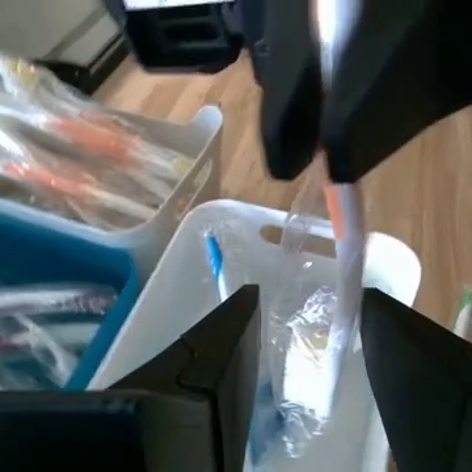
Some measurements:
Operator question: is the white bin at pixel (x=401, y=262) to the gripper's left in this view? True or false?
False
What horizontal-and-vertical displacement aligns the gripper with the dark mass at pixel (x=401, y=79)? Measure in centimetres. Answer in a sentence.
1 cm to the right and 6 cm up should do it.
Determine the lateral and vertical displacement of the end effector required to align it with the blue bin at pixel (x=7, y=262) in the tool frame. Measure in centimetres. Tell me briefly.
It's 19 cm to the left and 6 cm down.
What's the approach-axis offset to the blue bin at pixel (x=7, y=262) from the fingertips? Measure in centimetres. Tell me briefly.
17 cm forward.
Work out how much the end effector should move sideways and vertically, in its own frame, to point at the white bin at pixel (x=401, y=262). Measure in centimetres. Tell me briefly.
Go 6 cm to the right and 4 cm down.
